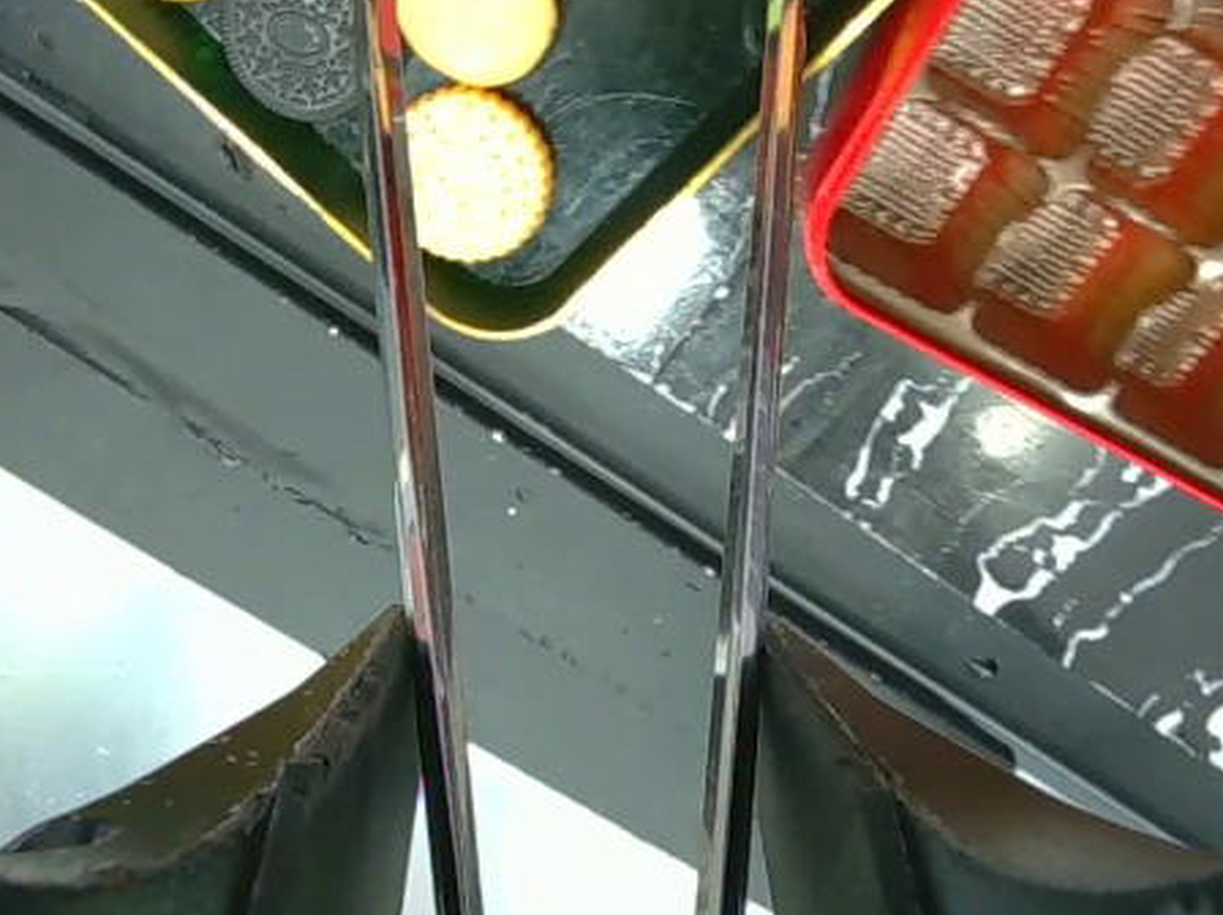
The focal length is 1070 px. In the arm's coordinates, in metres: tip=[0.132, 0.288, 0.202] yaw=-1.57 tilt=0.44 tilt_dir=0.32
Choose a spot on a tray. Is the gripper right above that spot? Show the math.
Tray: pixel (638, 93)
Going straight down, the gripper lands at: (684, 279)
Offset right in the picture ~ -0.014 m
Offset up in the picture ~ 0.053 m
Picture right, in the arm's axes = (cos(yaw), sin(yaw)) = (cos(-1.57), sin(-1.57)) = (0.001, -1.000)
Picture up, in the arm's axes = (-sin(yaw), cos(yaw)) = (1.000, 0.001)
Move = offset right * picture right + offset up * picture up = -0.014 * (0.001, -1.000) + 0.053 * (1.000, 0.001) = (0.053, 0.014) m
Goal = tip + move = (0.132, 0.288) + (0.053, 0.014) = (0.185, 0.302) m
Distance to move = sqrt(0.053**2 + 0.014**2) = 0.055 m
Lined up (within 0.02 m)? 0.055 >= 0.02, so no
